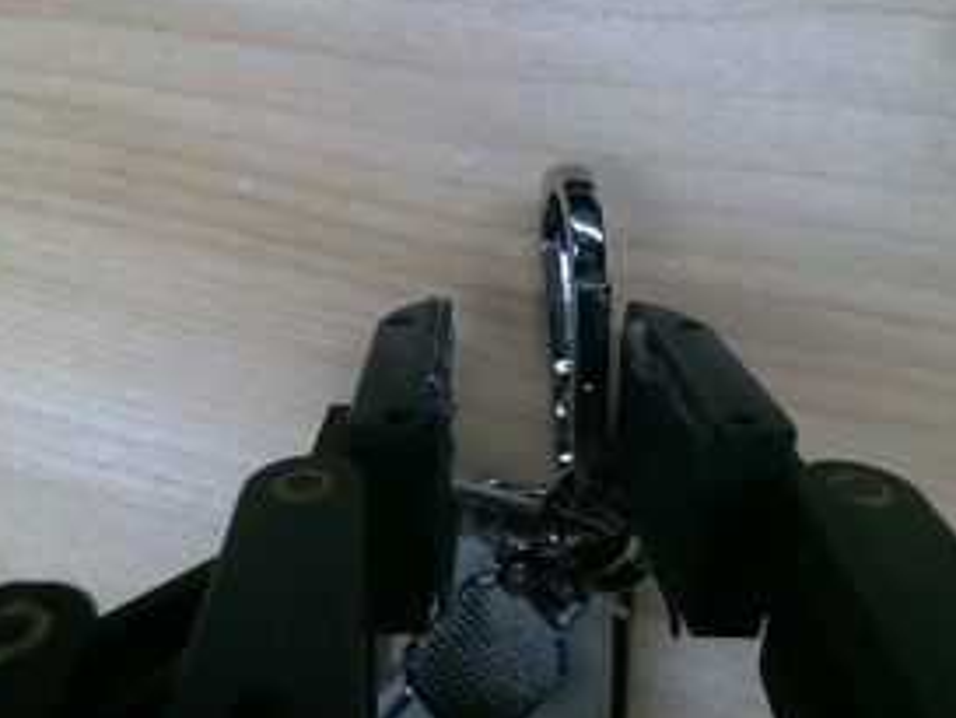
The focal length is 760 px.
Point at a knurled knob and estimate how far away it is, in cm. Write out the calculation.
Location: (485, 677)
Endpoints: (432, 714), (538, 608)
Apparent span = sqrt((538 - 432)^2 + (714 - 608)^2) = 150 px
True span ≈ 1.6 cm
Depth = focal length * true span / apparent span = 760 * 1.6 / 150 = 8.1 cm
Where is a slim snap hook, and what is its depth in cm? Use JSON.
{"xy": [576, 295], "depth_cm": 9.0}
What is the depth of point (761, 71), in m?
0.111
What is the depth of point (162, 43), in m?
0.112
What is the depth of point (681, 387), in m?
0.077
